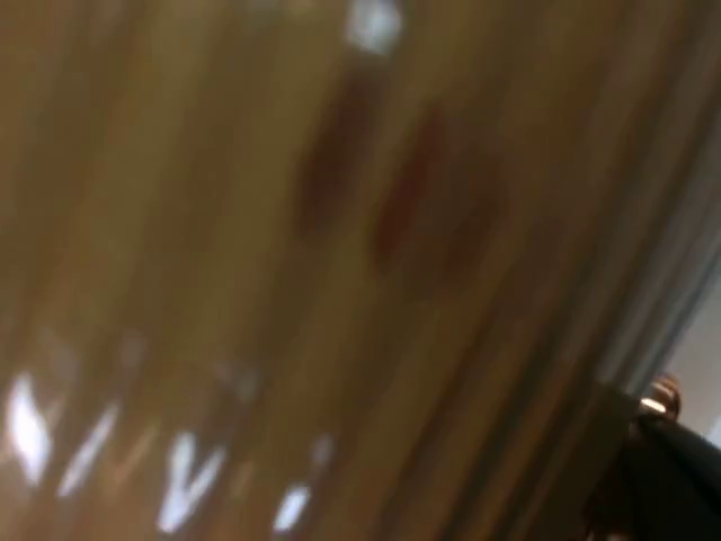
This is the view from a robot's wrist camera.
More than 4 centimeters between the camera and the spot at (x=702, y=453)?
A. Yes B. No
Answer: A.
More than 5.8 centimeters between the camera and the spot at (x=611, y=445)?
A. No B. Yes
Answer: B.
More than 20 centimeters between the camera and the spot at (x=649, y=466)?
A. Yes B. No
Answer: B.
